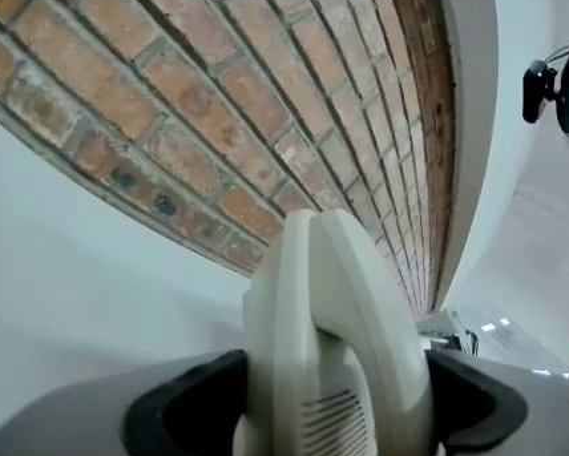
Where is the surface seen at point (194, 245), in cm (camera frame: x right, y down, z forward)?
(-13.3, 2.3, 29.5)

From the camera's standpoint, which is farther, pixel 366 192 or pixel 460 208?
pixel 460 208

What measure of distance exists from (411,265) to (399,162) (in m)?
0.597

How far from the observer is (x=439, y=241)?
0.868 metres

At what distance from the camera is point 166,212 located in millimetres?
256

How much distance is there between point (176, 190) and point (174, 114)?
8.9 centimetres

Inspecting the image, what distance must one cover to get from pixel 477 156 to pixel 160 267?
0.786m

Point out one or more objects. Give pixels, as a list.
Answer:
- grilled handset (335, 430)

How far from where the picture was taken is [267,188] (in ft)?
1.019

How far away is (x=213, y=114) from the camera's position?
0.232m

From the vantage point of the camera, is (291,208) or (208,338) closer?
(208,338)

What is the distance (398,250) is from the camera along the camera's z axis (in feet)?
2.111

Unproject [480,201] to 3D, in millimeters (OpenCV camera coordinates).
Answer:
(707, -128, 522)

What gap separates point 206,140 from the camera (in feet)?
0.796

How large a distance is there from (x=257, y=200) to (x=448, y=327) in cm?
30.3

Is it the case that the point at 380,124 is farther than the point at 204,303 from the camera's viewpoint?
Yes

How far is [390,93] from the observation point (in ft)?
1.048

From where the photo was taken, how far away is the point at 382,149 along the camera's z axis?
0.379m
